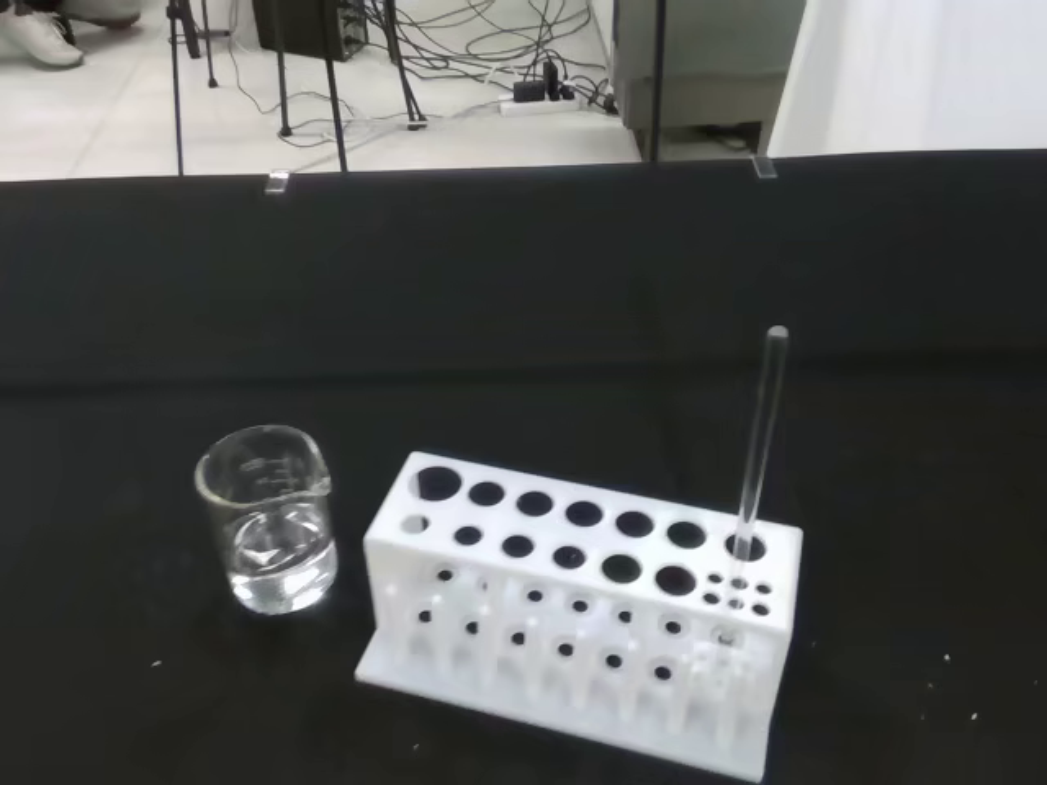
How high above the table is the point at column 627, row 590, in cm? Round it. 9 centimetres
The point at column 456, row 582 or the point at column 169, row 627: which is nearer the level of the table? the point at column 169, row 627
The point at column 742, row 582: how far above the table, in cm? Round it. 8 centimetres
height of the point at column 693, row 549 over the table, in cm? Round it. 9 centimetres
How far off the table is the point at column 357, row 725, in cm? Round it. 0 centimetres
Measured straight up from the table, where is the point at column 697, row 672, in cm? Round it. 4 centimetres
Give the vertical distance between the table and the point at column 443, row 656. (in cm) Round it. 2 centimetres
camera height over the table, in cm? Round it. 50 centimetres
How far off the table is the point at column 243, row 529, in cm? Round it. 7 centimetres
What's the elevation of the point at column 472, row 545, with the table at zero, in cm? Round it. 8 centimetres
